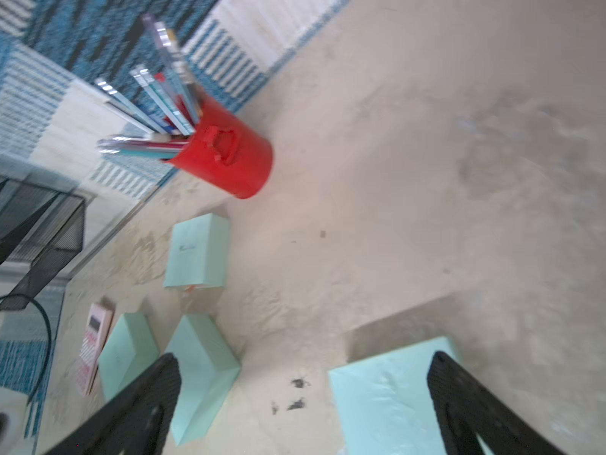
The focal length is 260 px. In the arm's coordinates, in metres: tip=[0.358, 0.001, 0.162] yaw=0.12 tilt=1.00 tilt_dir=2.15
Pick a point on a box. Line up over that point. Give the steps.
Box: at (201, 236)
Spot straight below the gripper: (398, 356)
Gap right in the picture ~ -0.249 m
Gap up in the picture ~ 0.134 m
Picture right, in the arm's axes = (cos(yaw), sin(yaw)) = (cos(0.12), sin(0.12)) = (0.993, 0.120)
Picture up, in the arm's axes = (-sin(yaw), cos(yaw)) = (-0.120, 0.993)
Move = gap right * picture right + gap up * picture up = -0.249 * (0.993, 0.120) + 0.134 * (-0.120, 0.993) = (-0.263, 0.103) m
New position = tip + move = (0.358, 0.001) + (-0.263, 0.103) = (0.095, 0.104) m
Length of the move = sqrt((-0.263)**2 + 0.103**2) = 0.282 m
Lined up before the move (within 0.02 m)? 0.282 >= 0.02, so no
